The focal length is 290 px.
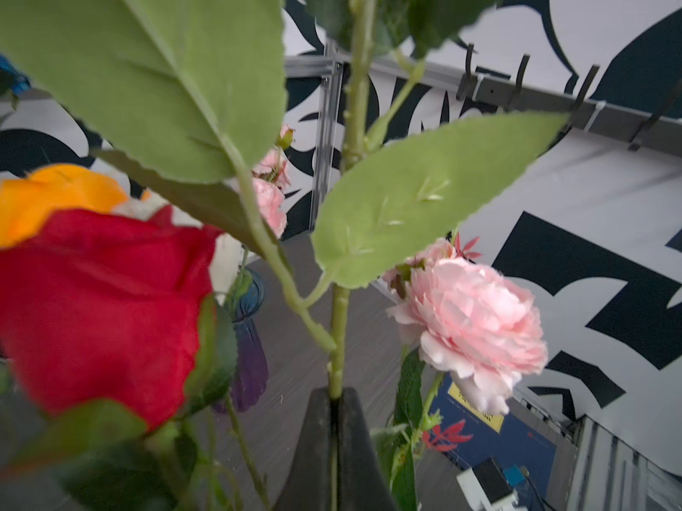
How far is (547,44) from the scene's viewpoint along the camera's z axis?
40.1 cm

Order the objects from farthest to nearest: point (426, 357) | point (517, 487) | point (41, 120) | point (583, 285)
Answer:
1. point (583, 285)
2. point (41, 120)
3. point (517, 487)
4. point (426, 357)

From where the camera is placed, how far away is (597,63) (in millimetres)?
376

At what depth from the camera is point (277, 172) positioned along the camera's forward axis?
0.381m

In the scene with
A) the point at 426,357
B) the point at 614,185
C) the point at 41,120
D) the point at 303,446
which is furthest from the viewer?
the point at 614,185

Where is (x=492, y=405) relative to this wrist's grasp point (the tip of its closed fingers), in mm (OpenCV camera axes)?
(75, 19, 44)

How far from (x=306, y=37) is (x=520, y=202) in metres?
0.516

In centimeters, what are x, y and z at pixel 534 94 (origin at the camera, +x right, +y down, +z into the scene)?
(27.5, -21.5, 40.8)

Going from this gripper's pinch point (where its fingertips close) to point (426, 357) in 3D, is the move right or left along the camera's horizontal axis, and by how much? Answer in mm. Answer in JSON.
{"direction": "right", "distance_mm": 45}

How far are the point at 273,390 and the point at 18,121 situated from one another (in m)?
0.512

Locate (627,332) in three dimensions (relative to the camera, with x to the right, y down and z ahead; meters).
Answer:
(0.448, 0.113, 0.467)

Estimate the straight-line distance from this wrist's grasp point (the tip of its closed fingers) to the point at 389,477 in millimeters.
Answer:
105

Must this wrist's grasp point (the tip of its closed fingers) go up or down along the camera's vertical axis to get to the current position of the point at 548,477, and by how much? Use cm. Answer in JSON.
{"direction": "down", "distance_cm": 27.5}

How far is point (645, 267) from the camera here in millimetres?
423

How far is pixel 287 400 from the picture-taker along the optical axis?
497 mm

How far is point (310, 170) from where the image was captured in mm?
782

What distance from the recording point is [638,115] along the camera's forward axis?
351mm

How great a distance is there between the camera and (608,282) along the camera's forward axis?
0.459 meters

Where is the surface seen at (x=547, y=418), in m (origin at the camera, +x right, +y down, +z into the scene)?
(0.389, 0.288, 0.566)

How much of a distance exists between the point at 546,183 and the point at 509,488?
1.304 ft

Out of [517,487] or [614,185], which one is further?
[614,185]

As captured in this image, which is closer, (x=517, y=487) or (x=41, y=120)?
(x=517, y=487)

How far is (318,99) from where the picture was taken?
67.8 centimetres

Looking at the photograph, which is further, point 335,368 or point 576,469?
point 576,469

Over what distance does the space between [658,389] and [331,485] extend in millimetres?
655

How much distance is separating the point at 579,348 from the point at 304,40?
758 mm

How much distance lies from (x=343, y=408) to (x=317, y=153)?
0.741m
